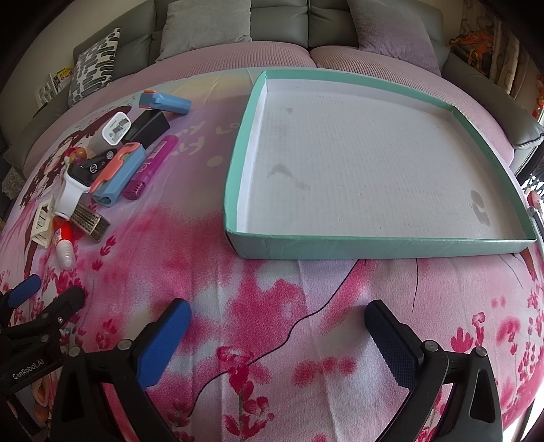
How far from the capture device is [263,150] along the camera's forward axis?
16.0cm

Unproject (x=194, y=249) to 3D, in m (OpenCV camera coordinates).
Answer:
(-0.050, 0.006, 0.122)

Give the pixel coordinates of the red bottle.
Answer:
[64, 239]

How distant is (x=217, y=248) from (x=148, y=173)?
0.105 m

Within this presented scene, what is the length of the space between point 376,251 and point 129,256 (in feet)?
0.518

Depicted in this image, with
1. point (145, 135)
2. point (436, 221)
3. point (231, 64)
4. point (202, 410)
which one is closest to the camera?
point (202, 410)

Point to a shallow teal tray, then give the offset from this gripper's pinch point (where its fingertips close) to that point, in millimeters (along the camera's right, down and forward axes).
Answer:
[258,146], offset (-16, -115, 33)

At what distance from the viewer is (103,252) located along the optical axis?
12.3 cm

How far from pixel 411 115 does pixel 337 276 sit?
0.817 feet

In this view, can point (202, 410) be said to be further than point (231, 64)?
No

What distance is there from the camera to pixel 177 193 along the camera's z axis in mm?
146

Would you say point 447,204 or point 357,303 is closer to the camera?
point 357,303

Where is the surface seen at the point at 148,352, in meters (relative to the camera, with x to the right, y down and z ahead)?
(-0.050, 0.044, 0.063)

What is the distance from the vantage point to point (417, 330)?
0.092m

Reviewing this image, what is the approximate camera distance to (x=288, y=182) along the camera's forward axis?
0.143 meters

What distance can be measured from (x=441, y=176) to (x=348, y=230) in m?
0.123

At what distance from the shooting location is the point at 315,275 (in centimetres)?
11.3

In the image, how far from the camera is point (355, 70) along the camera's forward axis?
34.7 centimetres

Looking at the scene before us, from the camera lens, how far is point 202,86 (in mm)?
252
